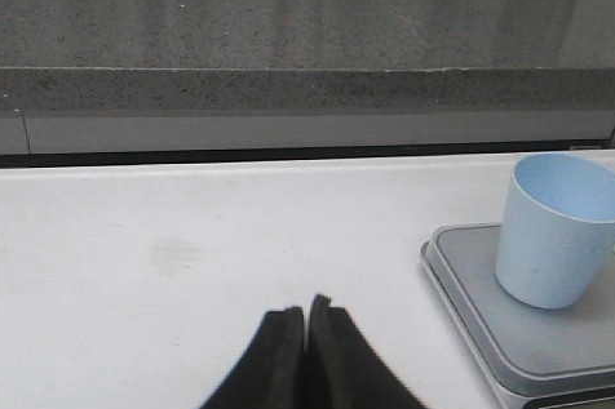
For the light blue cup at (575, 186) to be centred across the width of the image, it must move to the left.
Going from the light blue cup at (575, 186) to the scale at (604, 387) in camera left/right, up/down and forward/back terms: 0.5 centimetres right, 12.3 centimetres down and 2.7 centimetres back.
